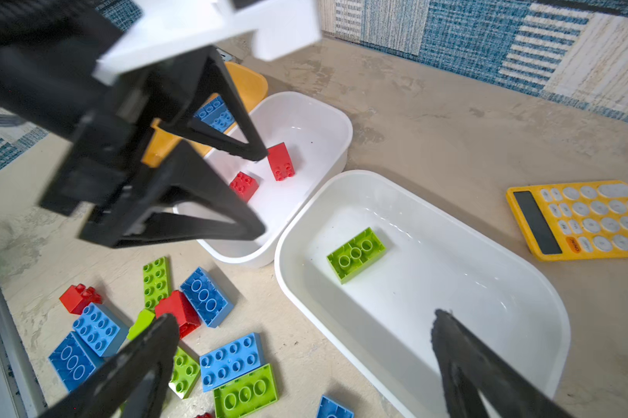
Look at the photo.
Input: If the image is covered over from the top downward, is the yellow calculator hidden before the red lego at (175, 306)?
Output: yes
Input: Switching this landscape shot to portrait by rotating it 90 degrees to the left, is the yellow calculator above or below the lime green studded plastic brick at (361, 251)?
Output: above
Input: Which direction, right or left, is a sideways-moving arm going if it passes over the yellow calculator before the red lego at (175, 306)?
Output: left
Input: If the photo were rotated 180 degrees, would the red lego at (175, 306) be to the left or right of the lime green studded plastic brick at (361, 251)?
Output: right
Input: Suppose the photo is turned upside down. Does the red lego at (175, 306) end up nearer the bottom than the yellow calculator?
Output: no
